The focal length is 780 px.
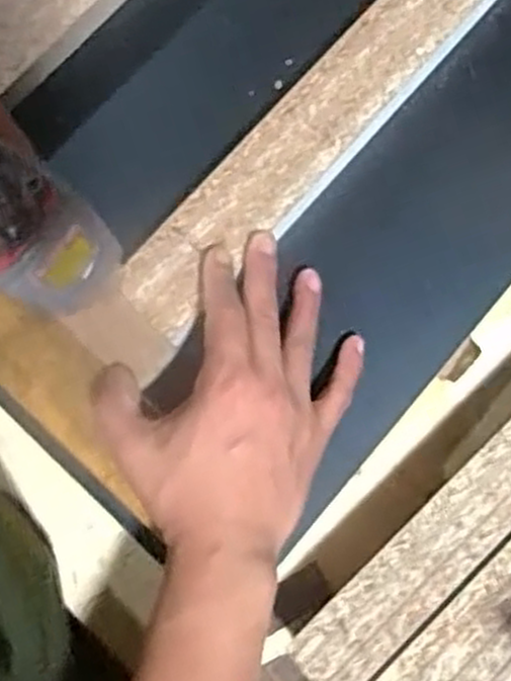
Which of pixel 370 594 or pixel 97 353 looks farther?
pixel 97 353

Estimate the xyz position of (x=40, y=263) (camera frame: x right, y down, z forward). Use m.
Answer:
(-0.083, -0.031, 0.315)

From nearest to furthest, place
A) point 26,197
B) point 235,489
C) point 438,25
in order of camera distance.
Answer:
point 26,197, point 235,489, point 438,25

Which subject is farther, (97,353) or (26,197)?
(97,353)

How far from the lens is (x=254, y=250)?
426mm

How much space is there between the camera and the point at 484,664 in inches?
15.00

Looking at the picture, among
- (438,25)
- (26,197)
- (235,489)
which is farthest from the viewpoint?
(438,25)

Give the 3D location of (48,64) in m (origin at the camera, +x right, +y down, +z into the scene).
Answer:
(-0.126, -0.170, 0.477)

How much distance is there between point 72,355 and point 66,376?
12mm

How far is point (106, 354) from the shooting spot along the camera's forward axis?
0.439 m

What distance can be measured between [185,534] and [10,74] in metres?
0.291

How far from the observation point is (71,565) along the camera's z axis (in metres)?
0.454

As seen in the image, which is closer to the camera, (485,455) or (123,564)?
(485,455)

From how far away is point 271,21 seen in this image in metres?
0.497

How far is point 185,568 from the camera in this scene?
36.6 cm

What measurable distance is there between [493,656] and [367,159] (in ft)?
0.888

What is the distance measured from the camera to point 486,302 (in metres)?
0.433

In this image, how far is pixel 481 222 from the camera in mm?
441

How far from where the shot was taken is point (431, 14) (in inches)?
17.30

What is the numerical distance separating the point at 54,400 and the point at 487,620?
0.247m

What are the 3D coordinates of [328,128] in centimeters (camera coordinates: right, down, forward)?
(4.2, -12.3, 43.8)

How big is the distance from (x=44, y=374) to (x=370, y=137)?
8.93 inches

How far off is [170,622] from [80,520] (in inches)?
4.88
